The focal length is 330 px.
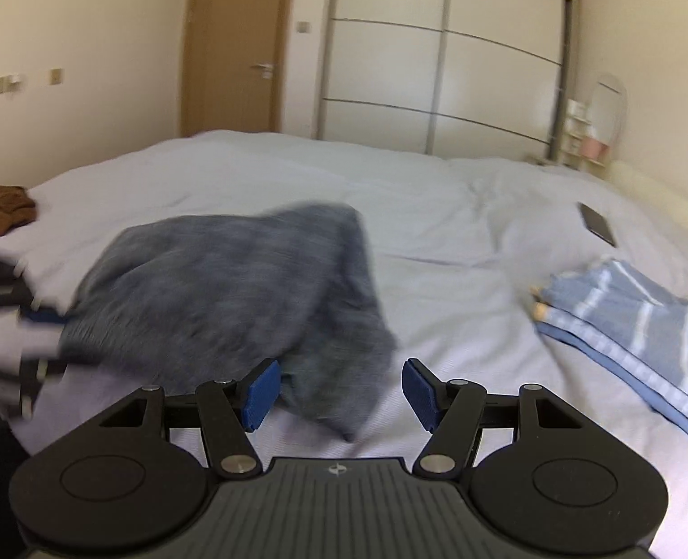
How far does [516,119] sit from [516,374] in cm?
237.1

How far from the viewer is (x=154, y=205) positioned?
54.5 centimetres

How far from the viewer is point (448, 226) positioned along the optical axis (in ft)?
2.026

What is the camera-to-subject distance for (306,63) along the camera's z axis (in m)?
1.988

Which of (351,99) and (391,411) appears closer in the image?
(391,411)

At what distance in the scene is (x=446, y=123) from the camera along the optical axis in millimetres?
2096

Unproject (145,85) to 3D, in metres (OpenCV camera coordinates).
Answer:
(-1.367, -1.363, 1.757)

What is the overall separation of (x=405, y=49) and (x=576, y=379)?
235.9 cm

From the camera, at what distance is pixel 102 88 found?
55.43 inches

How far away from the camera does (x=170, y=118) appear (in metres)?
2.142

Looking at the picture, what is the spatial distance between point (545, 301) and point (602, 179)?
1.489m

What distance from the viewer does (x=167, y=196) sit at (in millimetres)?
598

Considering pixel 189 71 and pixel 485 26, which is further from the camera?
pixel 189 71

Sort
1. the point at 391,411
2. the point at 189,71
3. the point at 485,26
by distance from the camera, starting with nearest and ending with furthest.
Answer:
the point at 391,411 < the point at 485,26 < the point at 189,71

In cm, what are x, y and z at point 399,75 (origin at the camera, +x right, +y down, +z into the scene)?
(37.7, -141.2, 200.0)

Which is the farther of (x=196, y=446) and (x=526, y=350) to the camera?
(x=526, y=350)

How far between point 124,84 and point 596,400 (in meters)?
2.529

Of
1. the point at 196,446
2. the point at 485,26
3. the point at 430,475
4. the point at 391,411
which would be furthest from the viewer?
the point at 485,26

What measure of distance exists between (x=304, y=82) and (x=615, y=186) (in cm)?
201.1

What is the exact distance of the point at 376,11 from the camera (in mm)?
1781

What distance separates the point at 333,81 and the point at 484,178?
5.620ft

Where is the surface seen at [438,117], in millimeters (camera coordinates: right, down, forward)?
(649, -1130, 2087)

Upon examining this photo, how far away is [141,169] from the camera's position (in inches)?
29.94
